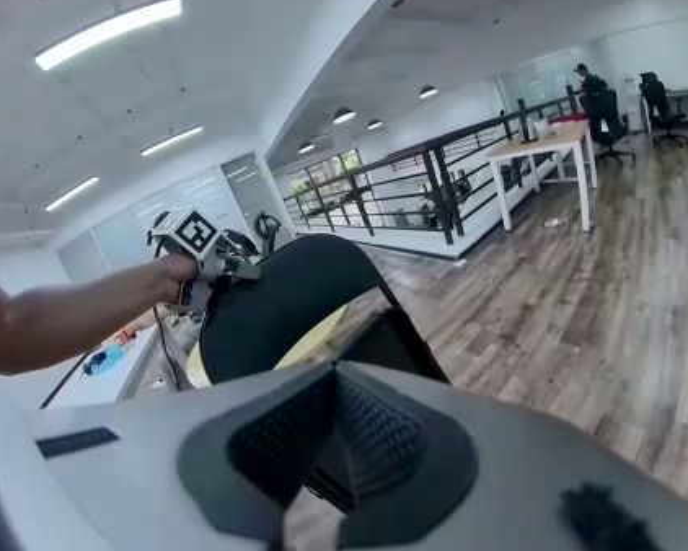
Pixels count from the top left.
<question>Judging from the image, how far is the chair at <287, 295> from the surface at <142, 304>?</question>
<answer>26.5 cm</answer>
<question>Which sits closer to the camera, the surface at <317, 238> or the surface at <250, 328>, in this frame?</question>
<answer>the surface at <250, 328></answer>
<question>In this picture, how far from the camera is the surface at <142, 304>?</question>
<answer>33.1 cm</answer>
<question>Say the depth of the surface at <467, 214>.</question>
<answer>213.5 cm</answer>
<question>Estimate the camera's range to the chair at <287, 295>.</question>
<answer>49.7 cm</answer>
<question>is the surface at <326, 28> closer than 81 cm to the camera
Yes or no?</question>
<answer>no</answer>
